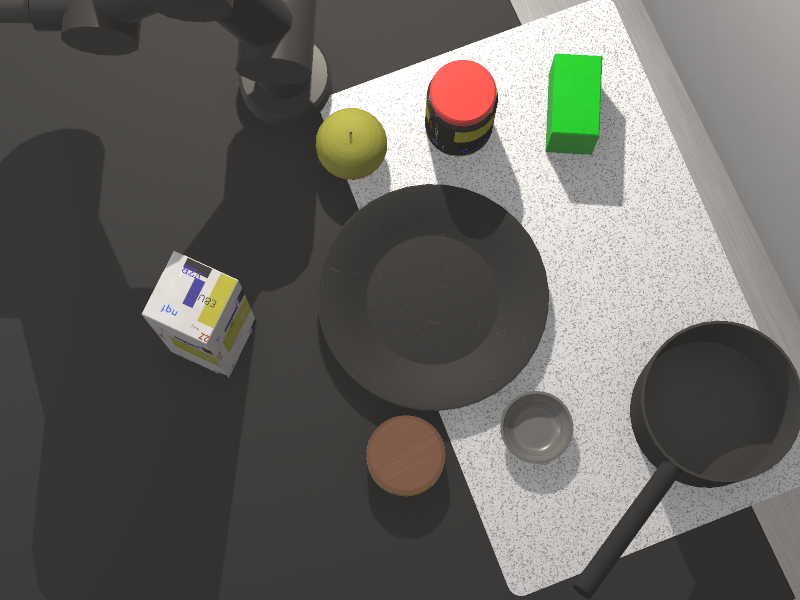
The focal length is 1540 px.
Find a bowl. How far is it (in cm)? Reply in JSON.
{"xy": [536, 427], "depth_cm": 169.2}
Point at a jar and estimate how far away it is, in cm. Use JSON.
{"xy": [460, 108], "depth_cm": 165.0}
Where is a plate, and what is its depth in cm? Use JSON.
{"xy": [433, 297], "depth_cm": 172.2}
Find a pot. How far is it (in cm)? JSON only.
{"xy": [704, 421], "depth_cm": 169.5}
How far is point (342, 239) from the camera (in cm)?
171.7
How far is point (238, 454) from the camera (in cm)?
168.9
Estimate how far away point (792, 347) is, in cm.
234.7
